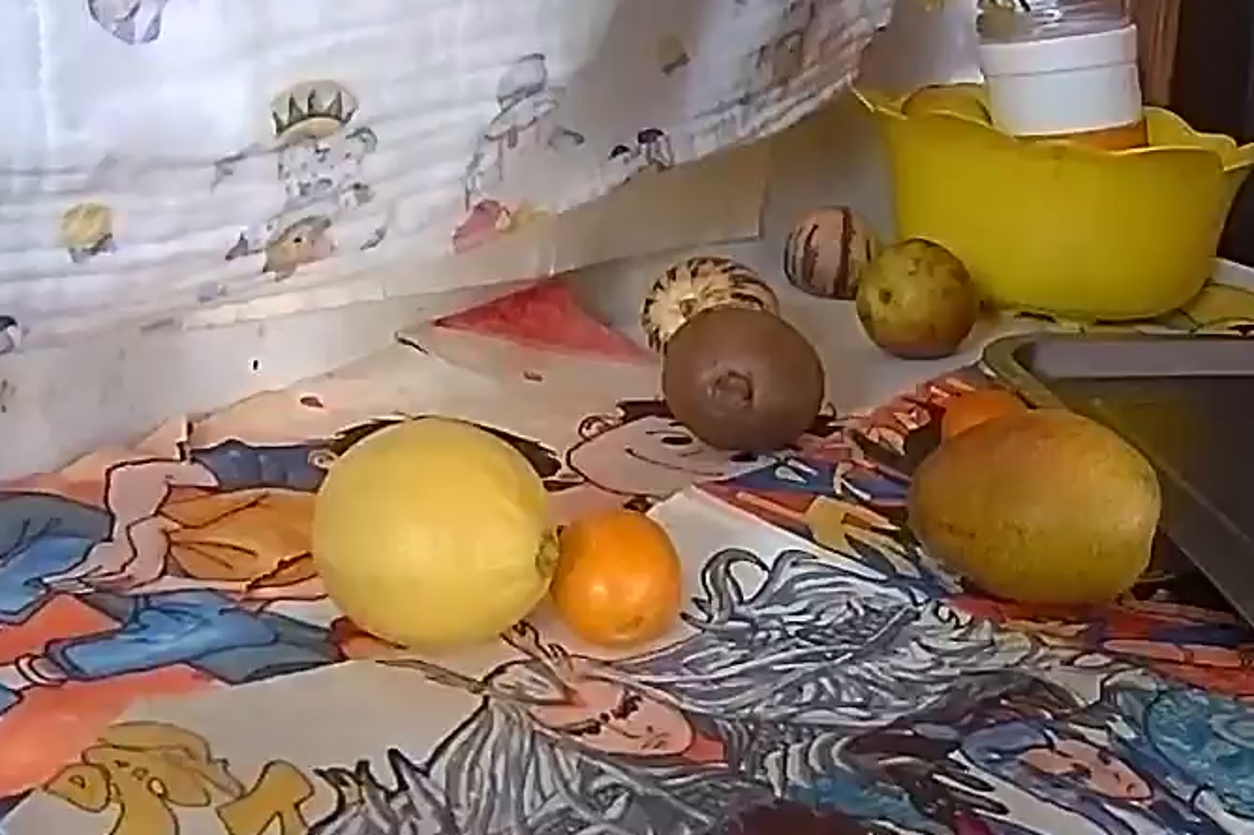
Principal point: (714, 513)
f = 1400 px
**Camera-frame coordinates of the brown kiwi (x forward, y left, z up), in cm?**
(45.7, -1.2, 5.7)

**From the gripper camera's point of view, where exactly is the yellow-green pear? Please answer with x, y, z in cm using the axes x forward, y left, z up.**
(58.4, -8.8, 10.6)

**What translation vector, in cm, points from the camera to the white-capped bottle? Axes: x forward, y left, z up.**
(63.2, -17.0, 23.6)

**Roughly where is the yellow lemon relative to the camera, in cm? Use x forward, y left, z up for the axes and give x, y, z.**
(31.3, 6.3, 0.4)

